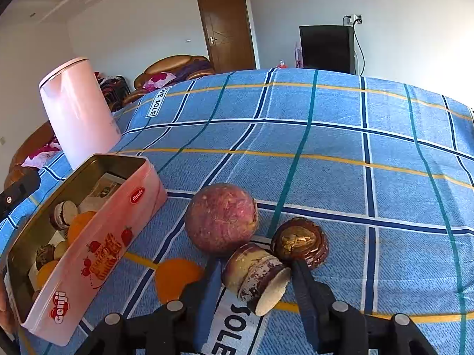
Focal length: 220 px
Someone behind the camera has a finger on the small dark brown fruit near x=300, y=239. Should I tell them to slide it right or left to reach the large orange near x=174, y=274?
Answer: Left
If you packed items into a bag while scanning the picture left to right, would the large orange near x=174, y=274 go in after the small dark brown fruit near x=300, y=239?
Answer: No
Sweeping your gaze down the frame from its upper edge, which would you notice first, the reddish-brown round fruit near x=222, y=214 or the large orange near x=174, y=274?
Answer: The reddish-brown round fruit
